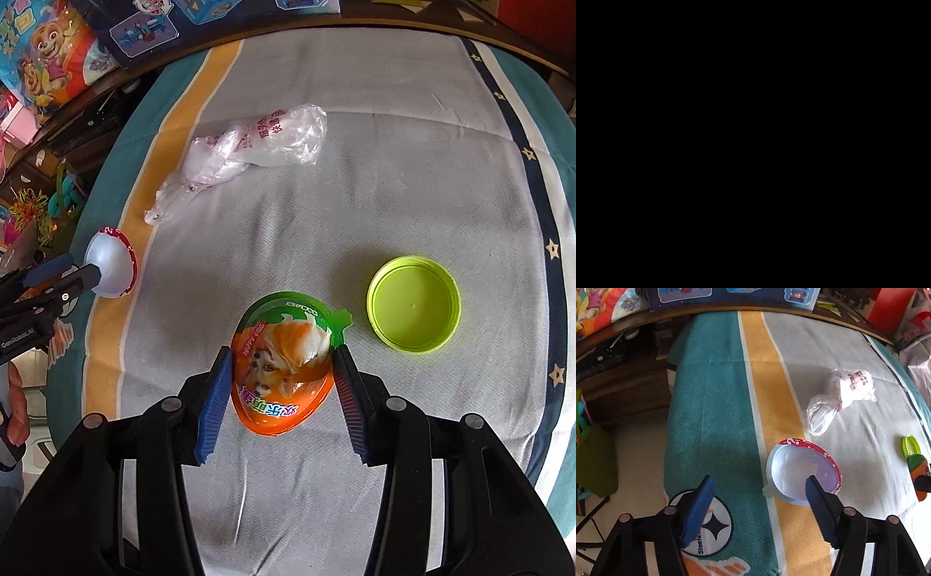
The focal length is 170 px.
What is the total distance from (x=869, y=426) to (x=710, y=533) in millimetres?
231

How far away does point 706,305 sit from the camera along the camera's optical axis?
28.2 cm

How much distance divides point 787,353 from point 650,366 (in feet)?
1.365

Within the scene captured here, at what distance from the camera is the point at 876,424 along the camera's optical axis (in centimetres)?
19.4

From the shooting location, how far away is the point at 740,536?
11.6 cm

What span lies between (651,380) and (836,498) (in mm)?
523

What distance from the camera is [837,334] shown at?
0.320 m

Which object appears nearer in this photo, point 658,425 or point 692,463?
point 692,463

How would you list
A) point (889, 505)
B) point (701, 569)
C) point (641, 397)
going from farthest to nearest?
point (641, 397) > point (889, 505) > point (701, 569)

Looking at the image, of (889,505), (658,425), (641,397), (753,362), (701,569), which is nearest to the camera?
(701,569)

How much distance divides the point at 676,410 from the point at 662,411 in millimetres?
458

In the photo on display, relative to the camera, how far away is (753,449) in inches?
6.12

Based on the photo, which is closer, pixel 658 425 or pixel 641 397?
pixel 641 397

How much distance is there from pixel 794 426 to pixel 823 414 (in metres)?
0.036

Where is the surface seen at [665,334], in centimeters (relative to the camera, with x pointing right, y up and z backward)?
(-31.2, 34.9, -45.2)

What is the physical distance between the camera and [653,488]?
0.553 m

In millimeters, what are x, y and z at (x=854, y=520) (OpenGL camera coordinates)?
(49, -44, -62)

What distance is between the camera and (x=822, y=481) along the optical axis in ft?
0.433

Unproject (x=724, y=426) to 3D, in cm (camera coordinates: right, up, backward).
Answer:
(-2.9, 0.6, -16.4)

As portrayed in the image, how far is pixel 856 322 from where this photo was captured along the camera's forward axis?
1.248 ft

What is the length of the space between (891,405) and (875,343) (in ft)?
0.975

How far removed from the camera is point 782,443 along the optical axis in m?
0.133

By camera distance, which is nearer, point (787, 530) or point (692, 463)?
point (787, 530)
